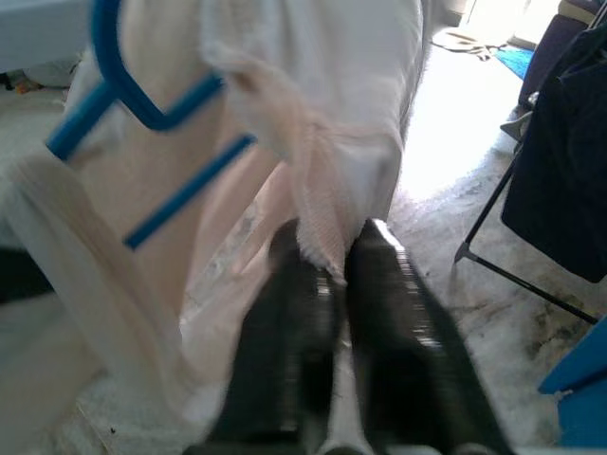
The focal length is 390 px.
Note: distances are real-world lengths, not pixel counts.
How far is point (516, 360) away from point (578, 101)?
70.2 centimetres

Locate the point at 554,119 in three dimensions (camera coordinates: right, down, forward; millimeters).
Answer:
(378, -159, 576)

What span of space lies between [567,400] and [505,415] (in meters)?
0.146

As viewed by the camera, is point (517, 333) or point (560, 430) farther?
point (517, 333)

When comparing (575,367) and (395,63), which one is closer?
(395,63)

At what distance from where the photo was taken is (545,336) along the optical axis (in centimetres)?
102.3

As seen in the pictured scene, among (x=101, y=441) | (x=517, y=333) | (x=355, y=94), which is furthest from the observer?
(x=517, y=333)

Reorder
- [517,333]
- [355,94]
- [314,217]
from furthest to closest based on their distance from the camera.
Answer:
[517,333]
[355,94]
[314,217]

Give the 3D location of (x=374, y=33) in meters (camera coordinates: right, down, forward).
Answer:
(0.019, -0.053, 0.106)

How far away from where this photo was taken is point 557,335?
1.029m

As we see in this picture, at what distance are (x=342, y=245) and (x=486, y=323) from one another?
1105 millimetres

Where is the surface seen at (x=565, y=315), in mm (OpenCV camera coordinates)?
(738, 255, 1079)

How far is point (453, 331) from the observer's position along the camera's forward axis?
64 millimetres

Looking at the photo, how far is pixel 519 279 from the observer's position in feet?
3.631

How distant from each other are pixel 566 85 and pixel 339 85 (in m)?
0.591

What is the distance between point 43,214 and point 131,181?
54 millimetres

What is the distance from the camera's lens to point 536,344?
1.004 metres

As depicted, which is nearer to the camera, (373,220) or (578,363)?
(373,220)

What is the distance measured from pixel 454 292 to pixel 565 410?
35.9 cm

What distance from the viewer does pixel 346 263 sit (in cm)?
7.0

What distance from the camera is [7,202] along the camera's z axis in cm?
14.3

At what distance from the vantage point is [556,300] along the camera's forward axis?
3.525 feet

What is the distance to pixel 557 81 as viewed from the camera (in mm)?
560
